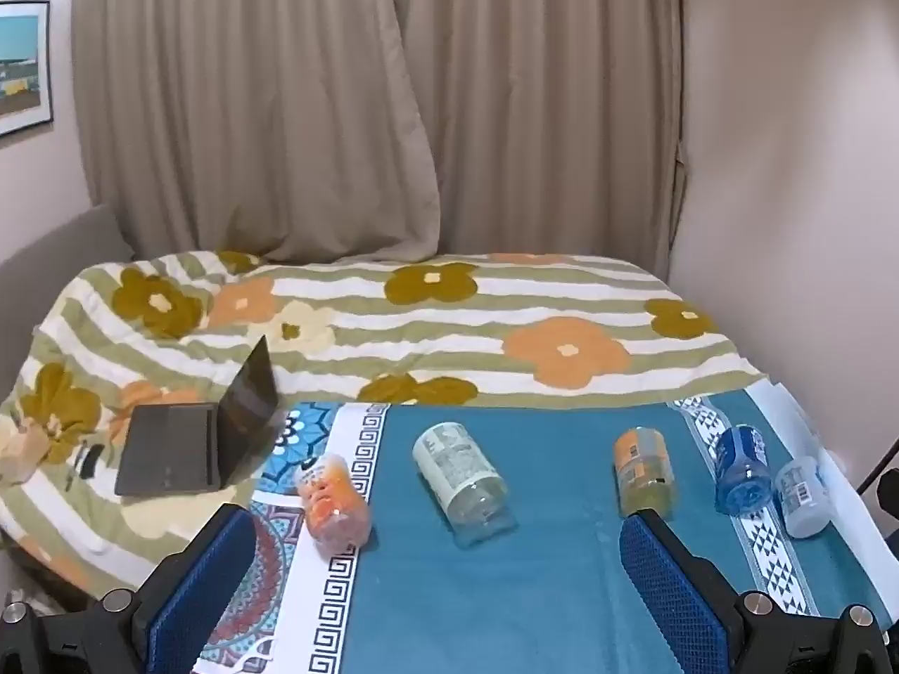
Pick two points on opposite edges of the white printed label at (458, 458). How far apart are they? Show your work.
Real size ≈ 5.8 cm
Endpoints: (425, 478), (478, 447)
Size in pixels = √((478 - 425)² + (478 - 447)²) = 61 px
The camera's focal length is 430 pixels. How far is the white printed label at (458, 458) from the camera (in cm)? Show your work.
Distance = focal length × real size / size in pixels = 430 × 5.8 / 61 = 40.9 cm
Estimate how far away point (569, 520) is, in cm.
40.4
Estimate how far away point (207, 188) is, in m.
1.283
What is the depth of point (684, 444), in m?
0.477
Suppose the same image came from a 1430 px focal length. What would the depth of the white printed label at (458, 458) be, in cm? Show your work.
Distance = focal length × real size / size in pixels = 1430 × 5.8 / 61 = 136.0 cm
